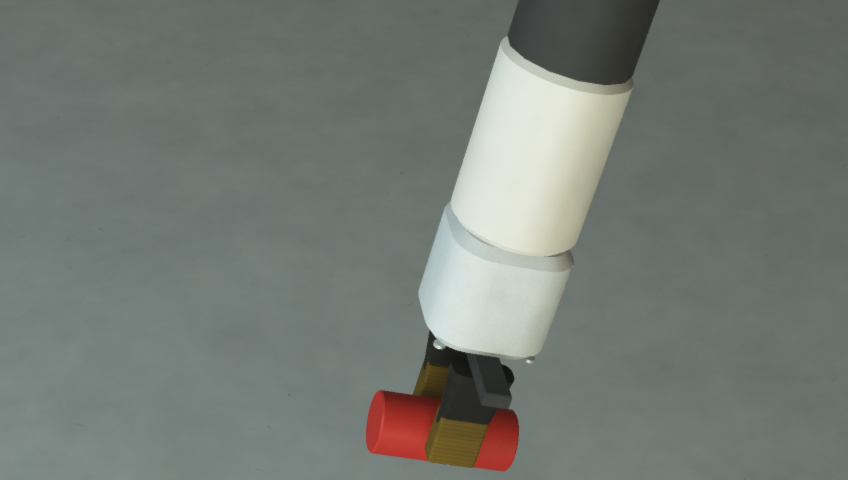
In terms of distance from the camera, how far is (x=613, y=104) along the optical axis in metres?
0.578

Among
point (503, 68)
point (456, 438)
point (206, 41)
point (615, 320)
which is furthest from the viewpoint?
point (206, 41)

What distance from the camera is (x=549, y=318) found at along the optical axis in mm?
621

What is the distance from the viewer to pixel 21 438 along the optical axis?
0.992 metres

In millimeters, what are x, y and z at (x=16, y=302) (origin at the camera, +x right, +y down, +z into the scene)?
(-281, 43, 1111)

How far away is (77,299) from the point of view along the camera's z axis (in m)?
1.117

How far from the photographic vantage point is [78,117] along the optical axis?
1331 millimetres

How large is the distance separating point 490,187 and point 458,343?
0.212 ft

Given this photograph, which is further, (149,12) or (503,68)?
(149,12)

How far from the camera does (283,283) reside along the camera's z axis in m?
1.143

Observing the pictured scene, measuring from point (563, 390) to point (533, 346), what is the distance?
1.433 feet

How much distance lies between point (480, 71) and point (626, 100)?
0.850 meters

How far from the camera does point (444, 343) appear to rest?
24.51 inches

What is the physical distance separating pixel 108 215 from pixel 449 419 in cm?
63.0

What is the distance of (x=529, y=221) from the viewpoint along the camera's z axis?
59.3cm

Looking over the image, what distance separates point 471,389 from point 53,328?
0.536 m

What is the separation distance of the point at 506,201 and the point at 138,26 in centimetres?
95.1

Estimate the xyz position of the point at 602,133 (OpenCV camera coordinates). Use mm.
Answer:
(65, -39, 583)

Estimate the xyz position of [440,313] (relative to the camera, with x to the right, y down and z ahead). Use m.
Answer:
(0.006, 0.028, 0.617)

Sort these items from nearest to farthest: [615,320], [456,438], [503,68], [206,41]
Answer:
1. [503,68]
2. [456,438]
3. [615,320]
4. [206,41]

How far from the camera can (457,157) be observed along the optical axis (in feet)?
4.270

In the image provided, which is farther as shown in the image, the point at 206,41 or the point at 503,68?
the point at 206,41
